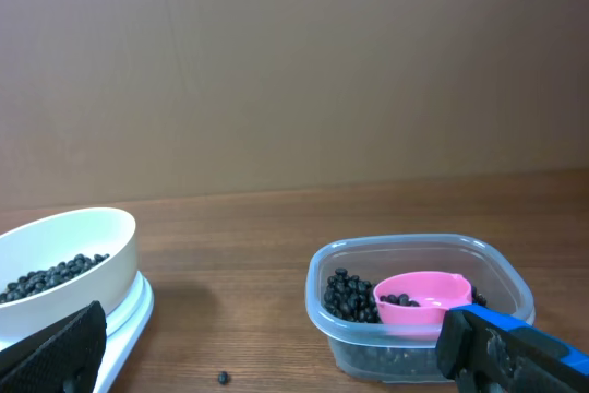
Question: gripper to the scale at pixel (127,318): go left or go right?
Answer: left

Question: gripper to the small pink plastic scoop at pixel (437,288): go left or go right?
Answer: right

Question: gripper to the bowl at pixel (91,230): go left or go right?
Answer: left

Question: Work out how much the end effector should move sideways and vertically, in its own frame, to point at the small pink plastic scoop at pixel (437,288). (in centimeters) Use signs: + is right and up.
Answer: (13.7, -12.7)

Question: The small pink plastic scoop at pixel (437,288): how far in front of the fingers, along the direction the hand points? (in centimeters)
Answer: 17.2

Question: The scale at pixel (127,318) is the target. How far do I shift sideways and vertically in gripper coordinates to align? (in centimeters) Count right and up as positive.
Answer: (-14.7, -17.7)

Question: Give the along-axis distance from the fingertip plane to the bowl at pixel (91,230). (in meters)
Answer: 0.282

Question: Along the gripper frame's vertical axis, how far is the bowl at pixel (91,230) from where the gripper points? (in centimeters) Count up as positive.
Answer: -13.6

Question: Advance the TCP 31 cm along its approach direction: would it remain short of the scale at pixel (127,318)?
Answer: nope

